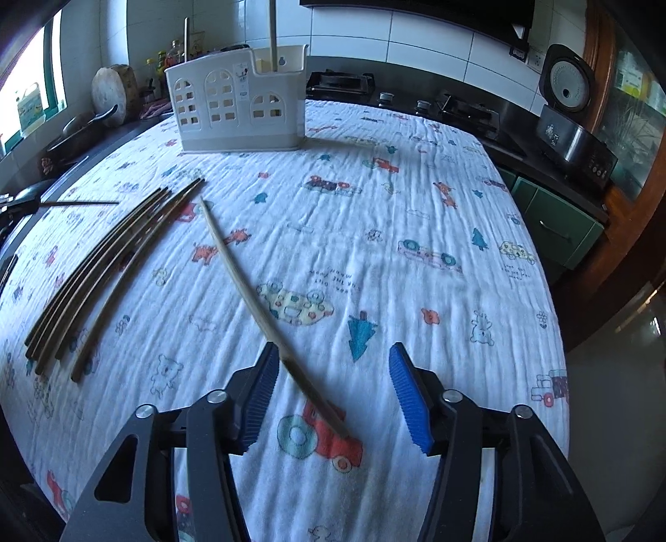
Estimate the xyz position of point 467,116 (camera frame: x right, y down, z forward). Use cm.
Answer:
(42.9, -53.1, 60.2)

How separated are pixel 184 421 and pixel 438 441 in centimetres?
8.1

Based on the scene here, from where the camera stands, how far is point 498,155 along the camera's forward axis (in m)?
0.484

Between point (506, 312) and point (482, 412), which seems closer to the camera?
point (482, 412)

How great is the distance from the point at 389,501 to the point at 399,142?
16.25 inches

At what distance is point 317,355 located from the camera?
0.138 metres

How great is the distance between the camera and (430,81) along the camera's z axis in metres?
0.731

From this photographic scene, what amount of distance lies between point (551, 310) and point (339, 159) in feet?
0.913

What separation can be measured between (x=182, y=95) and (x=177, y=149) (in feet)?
0.357

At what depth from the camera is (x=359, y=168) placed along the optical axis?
0.889 feet

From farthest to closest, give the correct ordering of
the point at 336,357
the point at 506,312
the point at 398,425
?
the point at 506,312 → the point at 336,357 → the point at 398,425

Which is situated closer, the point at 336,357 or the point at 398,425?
the point at 398,425

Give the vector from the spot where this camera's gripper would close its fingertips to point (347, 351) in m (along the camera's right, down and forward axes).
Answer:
(0.008, 0.001, 0.011)

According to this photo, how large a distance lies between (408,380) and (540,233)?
30.09 inches

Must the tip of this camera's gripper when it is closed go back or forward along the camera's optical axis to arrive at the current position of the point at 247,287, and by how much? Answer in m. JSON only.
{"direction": "forward", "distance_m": 0.033}

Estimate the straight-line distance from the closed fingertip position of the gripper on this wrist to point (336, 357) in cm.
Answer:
0.9

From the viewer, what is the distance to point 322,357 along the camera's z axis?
0.449 feet

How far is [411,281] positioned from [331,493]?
141 mm

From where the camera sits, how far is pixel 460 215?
23.2 cm

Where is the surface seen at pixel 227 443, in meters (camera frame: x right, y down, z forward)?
(-0.031, 0.048, 0.062)

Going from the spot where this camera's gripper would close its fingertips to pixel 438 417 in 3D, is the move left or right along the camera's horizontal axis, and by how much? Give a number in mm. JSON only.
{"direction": "right", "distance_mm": 34}

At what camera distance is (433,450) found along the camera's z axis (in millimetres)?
62

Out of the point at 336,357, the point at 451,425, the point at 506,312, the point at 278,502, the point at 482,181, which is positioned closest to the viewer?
the point at 451,425

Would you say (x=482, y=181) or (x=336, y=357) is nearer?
(x=336, y=357)

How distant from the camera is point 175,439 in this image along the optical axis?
6.0cm

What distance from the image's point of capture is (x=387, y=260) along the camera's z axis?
0.182 meters

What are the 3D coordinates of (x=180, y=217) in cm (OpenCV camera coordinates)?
(-14.3, -6.3, 20.7)
